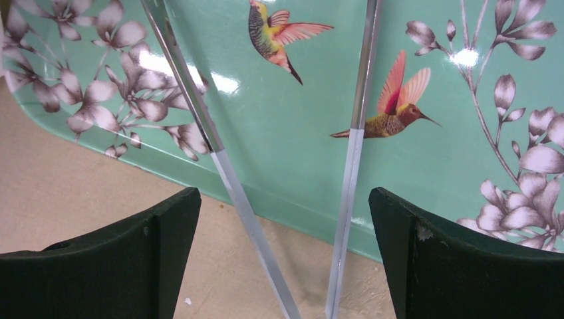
### does the gripper need to shift left to line up with the tray at pixel [476, 172]
(Y/N)
N

### Along the gripper's forward direction, how far do the fingertips have left to the tray at pixel [476, 172]?
32 millimetres

